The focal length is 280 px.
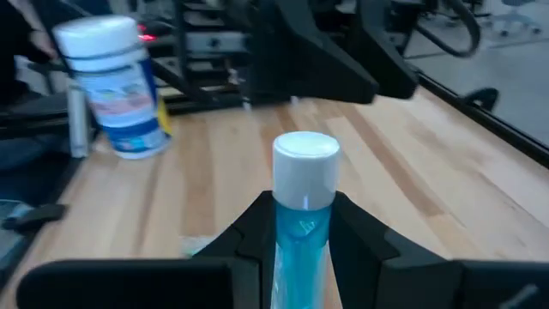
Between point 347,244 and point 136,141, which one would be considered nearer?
point 347,244

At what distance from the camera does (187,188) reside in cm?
42.8

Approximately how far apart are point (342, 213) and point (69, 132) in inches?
27.41

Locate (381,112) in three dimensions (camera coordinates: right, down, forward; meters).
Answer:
(0.222, -0.093, 0.580)

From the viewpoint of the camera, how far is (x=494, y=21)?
4.36 metres

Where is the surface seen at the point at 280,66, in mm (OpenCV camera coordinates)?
(3, -57, 178)

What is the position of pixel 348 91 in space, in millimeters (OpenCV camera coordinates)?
(38, -33, 143)

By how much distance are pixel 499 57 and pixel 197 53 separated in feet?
14.13

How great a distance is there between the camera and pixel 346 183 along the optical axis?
0.42m

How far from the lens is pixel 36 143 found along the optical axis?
1.01 m

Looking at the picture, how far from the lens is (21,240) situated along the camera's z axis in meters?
0.37

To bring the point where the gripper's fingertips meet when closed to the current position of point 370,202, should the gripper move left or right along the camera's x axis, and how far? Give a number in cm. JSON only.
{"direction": "right", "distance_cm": 12.1}

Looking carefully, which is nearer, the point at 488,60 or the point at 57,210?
the point at 57,210

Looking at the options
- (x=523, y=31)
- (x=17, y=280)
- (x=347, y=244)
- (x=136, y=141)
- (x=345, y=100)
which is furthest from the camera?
(x=523, y=31)

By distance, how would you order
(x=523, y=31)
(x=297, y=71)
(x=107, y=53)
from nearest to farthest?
(x=297, y=71) < (x=107, y=53) < (x=523, y=31)

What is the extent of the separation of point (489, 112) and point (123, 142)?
0.67 metres

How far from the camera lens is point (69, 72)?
519 mm

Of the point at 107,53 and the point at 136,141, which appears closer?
the point at 107,53

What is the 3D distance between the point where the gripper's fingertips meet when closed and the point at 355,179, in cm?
33.2

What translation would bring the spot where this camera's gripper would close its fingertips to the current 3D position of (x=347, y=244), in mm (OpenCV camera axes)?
(10, 6, -32)

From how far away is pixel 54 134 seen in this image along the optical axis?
1.963 ft

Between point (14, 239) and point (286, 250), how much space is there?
45.3cm

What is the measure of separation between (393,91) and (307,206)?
0.10 meters

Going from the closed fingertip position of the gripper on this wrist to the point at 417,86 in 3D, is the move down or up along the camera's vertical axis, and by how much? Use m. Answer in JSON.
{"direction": "up", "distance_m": 0.054}

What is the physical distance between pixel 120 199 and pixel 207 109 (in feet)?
0.92

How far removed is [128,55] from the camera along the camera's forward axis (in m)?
0.41

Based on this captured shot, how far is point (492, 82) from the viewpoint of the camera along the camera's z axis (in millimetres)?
2794
